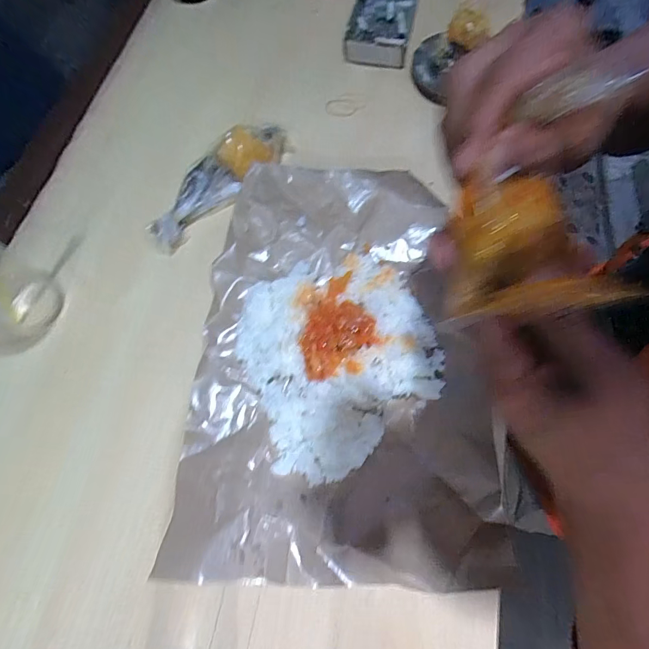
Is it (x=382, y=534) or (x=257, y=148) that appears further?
(x=257, y=148)

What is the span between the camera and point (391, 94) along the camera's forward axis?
470 millimetres

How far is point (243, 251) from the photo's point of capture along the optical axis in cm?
39.4

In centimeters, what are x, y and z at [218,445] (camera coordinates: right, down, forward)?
(-9.1, 10.5, 35.0)

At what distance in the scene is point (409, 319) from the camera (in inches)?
13.97

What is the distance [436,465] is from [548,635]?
1.411 ft

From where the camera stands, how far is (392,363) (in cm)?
33.2

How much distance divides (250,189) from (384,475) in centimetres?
28.9

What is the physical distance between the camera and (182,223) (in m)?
0.431

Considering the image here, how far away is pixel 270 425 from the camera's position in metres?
0.347

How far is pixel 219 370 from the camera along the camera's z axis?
374 millimetres

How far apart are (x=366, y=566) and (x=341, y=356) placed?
0.159 meters

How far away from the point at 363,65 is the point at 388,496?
51.7 cm

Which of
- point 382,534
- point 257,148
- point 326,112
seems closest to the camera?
point 382,534

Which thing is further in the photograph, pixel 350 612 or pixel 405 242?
pixel 405 242

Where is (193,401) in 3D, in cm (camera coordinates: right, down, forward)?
(-11.9, 7.0, 36.8)

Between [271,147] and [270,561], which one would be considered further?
[271,147]

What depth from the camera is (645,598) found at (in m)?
0.177

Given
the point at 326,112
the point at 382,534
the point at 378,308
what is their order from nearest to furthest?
1. the point at 382,534
2. the point at 378,308
3. the point at 326,112

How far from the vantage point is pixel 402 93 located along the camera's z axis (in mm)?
466

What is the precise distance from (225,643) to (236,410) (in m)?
0.173

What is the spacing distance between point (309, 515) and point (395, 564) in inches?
2.90

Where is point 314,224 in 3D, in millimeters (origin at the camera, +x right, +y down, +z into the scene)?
(-9, -103, 389)
